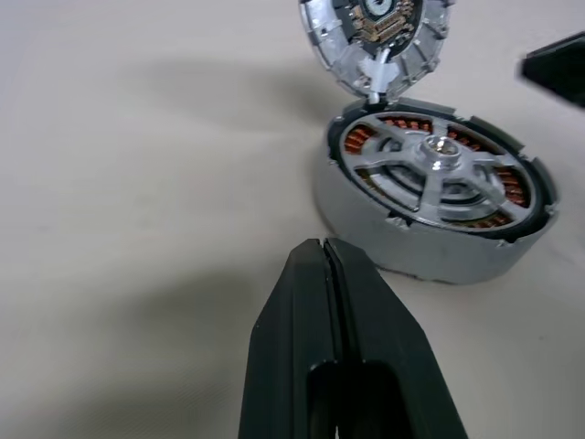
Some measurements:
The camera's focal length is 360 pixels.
Input: How far is point [436, 158] from me, looking through this camera, in centimetres? A rough figure will do.
Output: 14 cm
Input: I want to know how far point [281, 192] is from the camera. Measure in centimetres. A rough figure will do.
Output: 16 cm
Input: What's the range from the camera to point [434, 56], in centimetres? A rough figure will do.
Output: 18 cm
